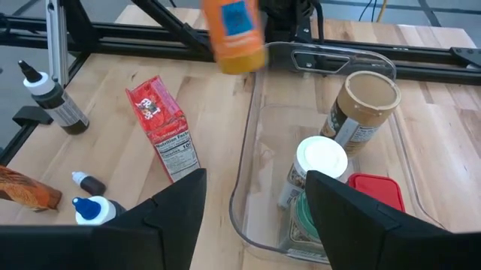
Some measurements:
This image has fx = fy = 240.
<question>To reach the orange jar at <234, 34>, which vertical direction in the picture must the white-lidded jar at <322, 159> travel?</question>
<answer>Up</answer>
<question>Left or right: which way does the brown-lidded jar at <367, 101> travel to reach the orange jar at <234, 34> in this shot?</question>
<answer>Left</answer>
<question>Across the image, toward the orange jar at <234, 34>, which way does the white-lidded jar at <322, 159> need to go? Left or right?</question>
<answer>Left</answer>
